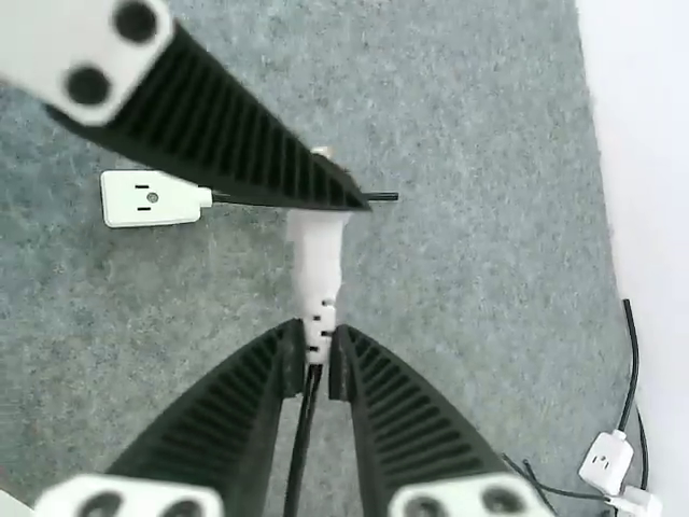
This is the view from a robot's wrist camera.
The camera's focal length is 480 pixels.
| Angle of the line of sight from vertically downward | 26 deg |
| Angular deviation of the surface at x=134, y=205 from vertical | 86 deg |
